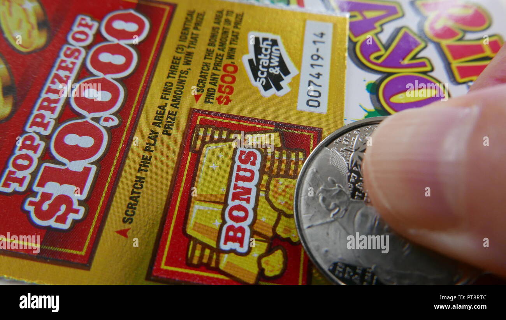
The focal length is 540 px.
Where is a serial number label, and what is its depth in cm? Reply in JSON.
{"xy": [315, 67], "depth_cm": 8.3}
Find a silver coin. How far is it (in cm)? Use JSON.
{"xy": [357, 221], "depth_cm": 6.8}
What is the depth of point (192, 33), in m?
0.086
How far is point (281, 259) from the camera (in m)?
0.070
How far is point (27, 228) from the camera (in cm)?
7.0
